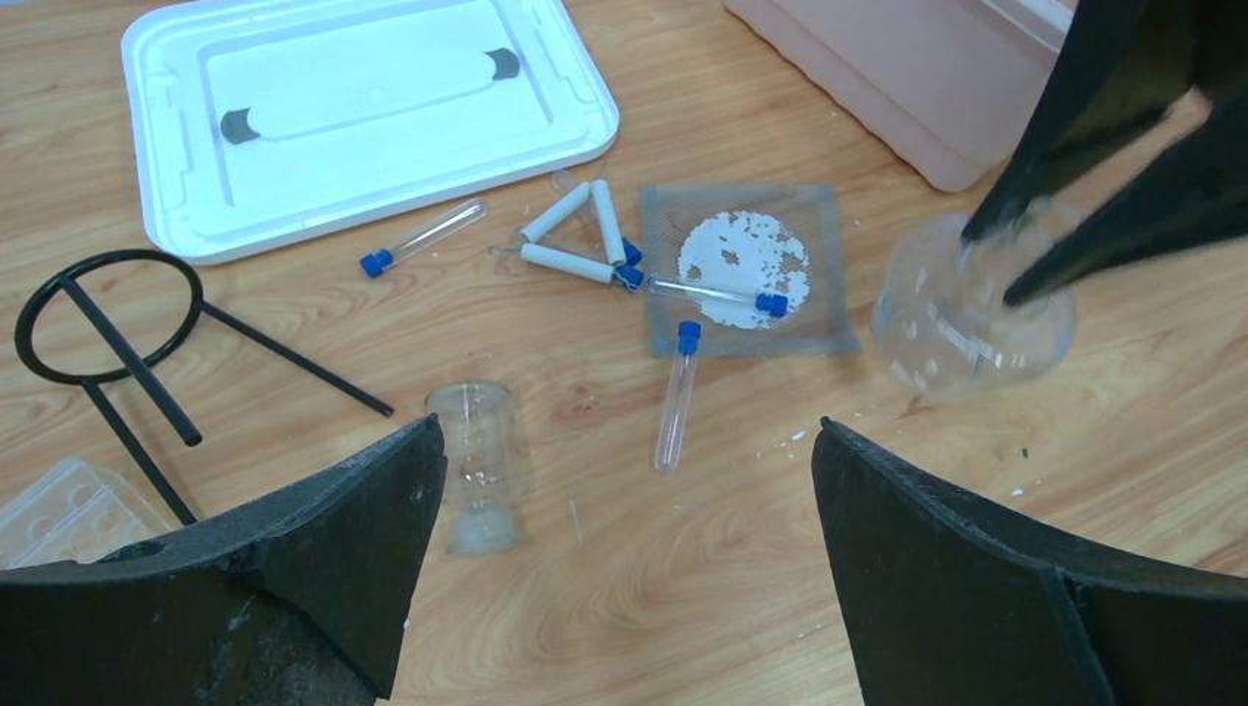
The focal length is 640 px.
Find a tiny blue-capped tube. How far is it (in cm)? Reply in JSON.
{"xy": [677, 397], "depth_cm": 35.5}
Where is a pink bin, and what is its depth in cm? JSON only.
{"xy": [933, 66], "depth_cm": 37.1}
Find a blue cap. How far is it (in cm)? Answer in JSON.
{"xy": [773, 302], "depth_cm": 38.1}
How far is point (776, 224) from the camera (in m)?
0.410
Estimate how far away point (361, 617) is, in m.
0.102
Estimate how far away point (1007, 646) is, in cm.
7.3
